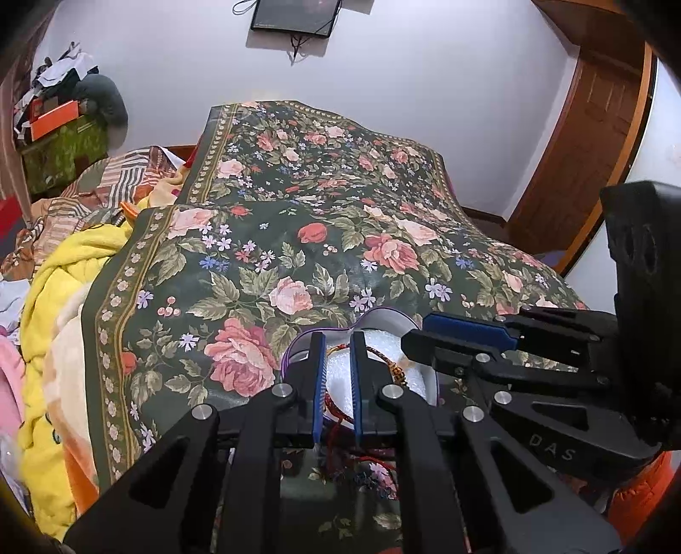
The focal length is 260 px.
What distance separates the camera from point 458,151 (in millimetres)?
1578

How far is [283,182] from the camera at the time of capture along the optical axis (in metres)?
0.490

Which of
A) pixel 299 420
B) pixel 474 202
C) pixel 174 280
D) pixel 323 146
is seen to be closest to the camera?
pixel 299 420

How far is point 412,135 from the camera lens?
1451 mm

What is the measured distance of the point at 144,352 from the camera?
0.132m

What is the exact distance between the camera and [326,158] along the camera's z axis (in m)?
0.566

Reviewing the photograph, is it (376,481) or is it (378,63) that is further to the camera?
(378,63)

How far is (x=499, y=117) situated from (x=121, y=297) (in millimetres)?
2145

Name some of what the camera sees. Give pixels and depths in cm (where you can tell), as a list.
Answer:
- tin (383, 313): 18.4 cm
- bracelet (385, 356)
- wooden door (596, 128)
- yellow blanket (55, 298)

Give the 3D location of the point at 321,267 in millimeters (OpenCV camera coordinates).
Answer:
(-17, -6, 226)

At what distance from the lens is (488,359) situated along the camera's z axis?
9.8 centimetres

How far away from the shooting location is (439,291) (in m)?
0.232

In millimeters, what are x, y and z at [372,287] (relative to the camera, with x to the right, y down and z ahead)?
(26, 10, 221)

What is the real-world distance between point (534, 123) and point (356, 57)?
1534 mm

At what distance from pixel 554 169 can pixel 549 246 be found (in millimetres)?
630

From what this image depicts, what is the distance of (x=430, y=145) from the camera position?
1.514 metres

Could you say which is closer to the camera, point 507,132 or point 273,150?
point 273,150

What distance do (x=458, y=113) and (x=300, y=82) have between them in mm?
1019
